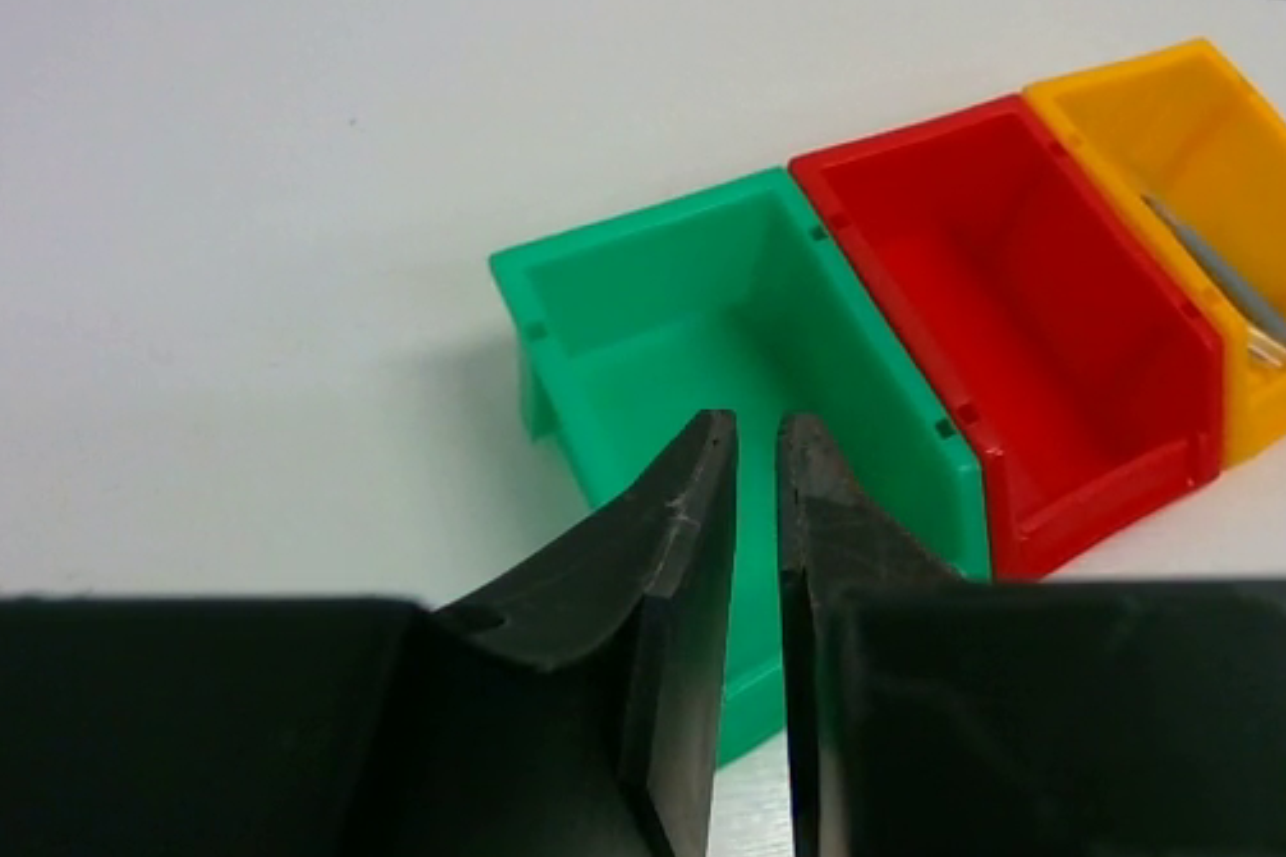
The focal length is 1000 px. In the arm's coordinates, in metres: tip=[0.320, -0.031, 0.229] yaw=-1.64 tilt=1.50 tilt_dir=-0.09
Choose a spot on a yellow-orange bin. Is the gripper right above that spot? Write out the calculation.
Yellow-orange bin: pixel (1164, 126)
Spot straight below the gripper: (653, 755)
Gap right in the image ≈ 0.233 m
Gap up in the image ≈ 0.297 m
Image right, in the arm's axes = (cos(yaw), sin(yaw)) = (cos(-1.64), sin(-1.64)) = (-0.069, -0.998)
Image up, in the arm's axes = (-sin(yaw), cos(yaw)) = (0.998, -0.069)
Move = gap right × image right + gap up × image up = 0.233 × (-0.069, -0.998) + 0.297 × (0.998, -0.069) = (0.280, -0.253) m
New position = tip + move = (0.320, -0.031) + (0.280, -0.253) = (0.600, -0.284) m
Length of the move = √(0.280² + (-0.253)²) = 0.377 m
Lined up (within 0.02 m)? 0.377 ≥ 0.02, so no
